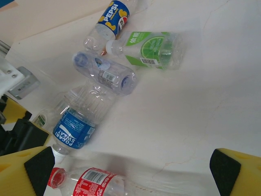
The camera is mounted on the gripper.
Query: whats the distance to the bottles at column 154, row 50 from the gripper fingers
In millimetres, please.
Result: 216 millimetres
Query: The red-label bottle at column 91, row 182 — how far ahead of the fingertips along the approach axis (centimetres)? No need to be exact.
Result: 7 centimetres
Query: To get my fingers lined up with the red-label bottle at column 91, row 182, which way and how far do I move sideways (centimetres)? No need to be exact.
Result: left 5 centimetres
